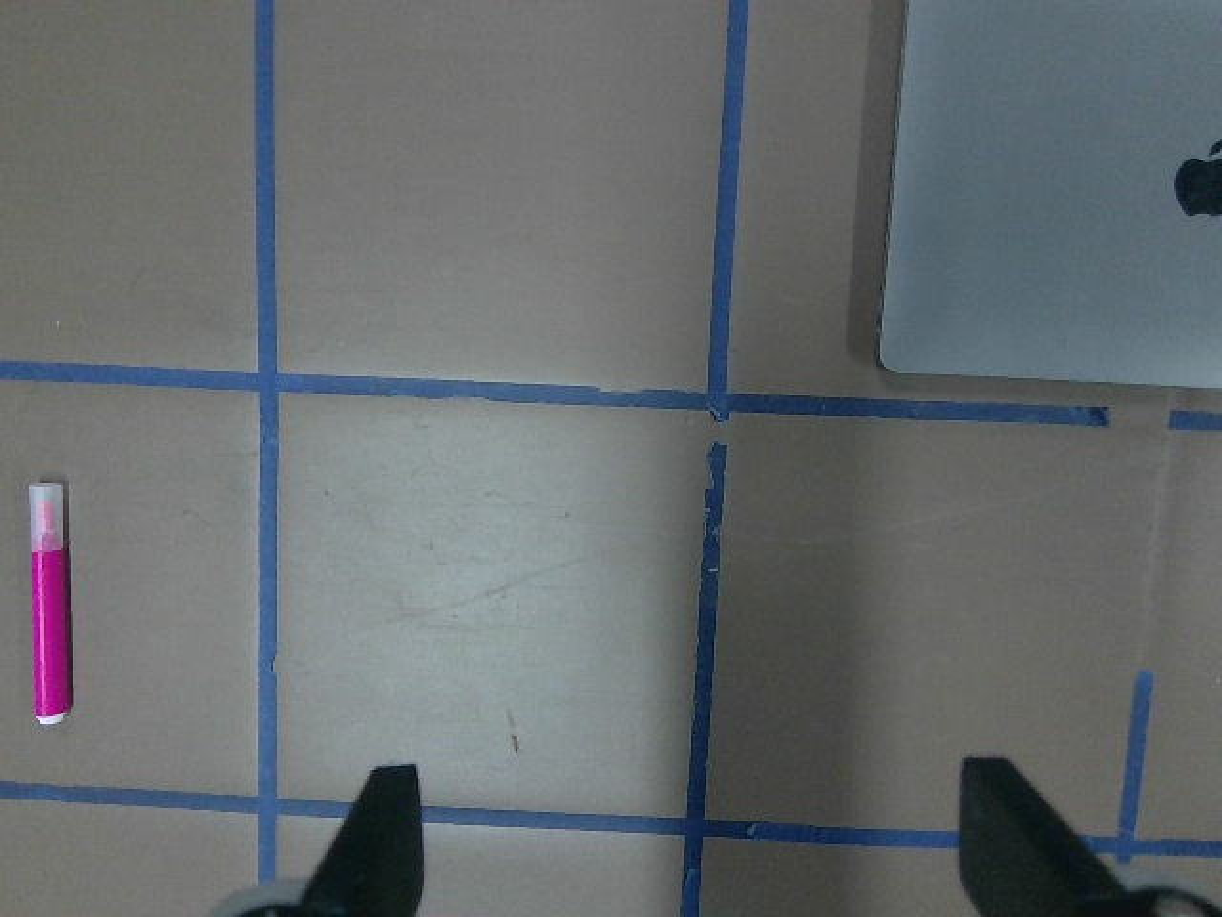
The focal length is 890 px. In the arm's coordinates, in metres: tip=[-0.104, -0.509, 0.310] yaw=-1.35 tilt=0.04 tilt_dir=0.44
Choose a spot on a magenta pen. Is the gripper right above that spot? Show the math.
Magenta pen: at (48, 553)
Spot straight below the gripper: (649, 524)
Offset right in the picture ≈ -0.324 m
Offset up in the picture ≈ -0.009 m
Picture right, in the arm's axes = (cos(yaw), sin(yaw)) = (cos(-1.35), sin(-1.35)) = (0.219, -0.976)
Picture up, in the arm's axes = (-sin(yaw), cos(yaw)) = (0.976, 0.219)
Move = offset right × picture right + offset up × picture up = -0.324 × (0.219, -0.976) + (-0.009) × (0.976, 0.219) = (-0.080, 0.314) m
Goal = tip + move = (-0.104, -0.509) + (-0.080, 0.314) = (-0.184, -0.195) m
Distance to move = √((-0.080)² + 0.314²) = 0.324 m
Lined up (within 0.02 m)? 0.324 ≥ 0.02, so no
